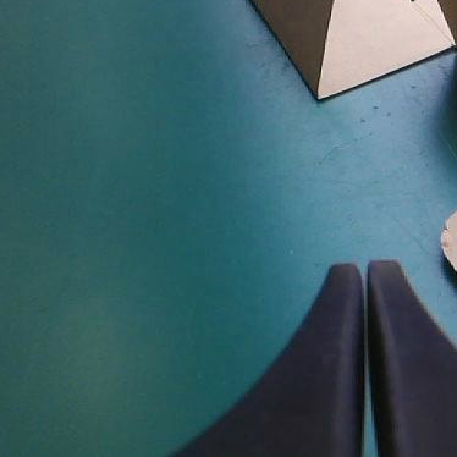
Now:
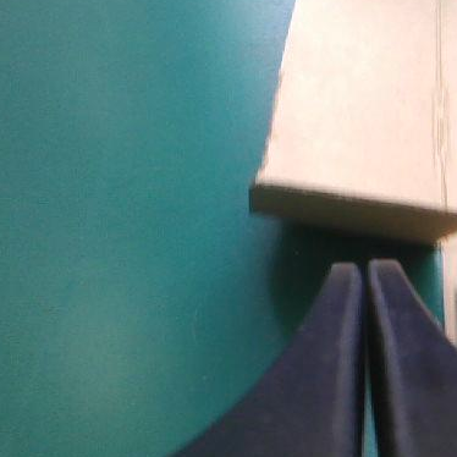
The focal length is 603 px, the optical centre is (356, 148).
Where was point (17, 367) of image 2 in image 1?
[12, 365]
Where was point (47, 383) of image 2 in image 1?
[42, 381]
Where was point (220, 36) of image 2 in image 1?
[218, 37]
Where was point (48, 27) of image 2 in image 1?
[43, 25]
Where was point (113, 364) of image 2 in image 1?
[109, 363]
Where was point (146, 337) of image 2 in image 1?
[143, 336]
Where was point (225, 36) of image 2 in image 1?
[222, 37]
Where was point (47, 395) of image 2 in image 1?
[42, 393]
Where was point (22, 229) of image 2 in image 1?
[17, 226]
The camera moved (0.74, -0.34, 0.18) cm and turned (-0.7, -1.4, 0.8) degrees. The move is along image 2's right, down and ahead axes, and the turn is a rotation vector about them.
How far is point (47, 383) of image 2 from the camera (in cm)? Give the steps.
Same point in image 1: (42, 381)
Lens distortion: small
Without the rotation = (42, 381) rotated by (0.7, 1.4, -0.8) degrees = (65, 374)
Disparity in x = 65 − 47 = 18 px
Pixels from centre = 65 − 356 = -291 px
Depth = (focal length × move right − pixels from centre × move ahead) / disparity = (603 × 0.74 − (-291) × 0.18) / 18 = (446.22 − (-52.38)) / 18 = 498.6 / 18 = 27.7 cm
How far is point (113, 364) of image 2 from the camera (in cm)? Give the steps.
Same point in image 1: (109, 363)
Lens distortion: small
Without the rotation = (109, 363) rotated by (0.7, 1.4, -0.8) degrees = (130, 356)
Disparity in x = 130 − 113 = 17 px
Pixels from centre = 130 − 356 = -226 px
Depth = (focal length × move right − pixels from centre × move ahead) / disparity = (603 × 0.74 − (-226) × 0.18) / 17 = (446.22 − (-40.68)) / 17 = 486.9 / 17 = 28.6 cm
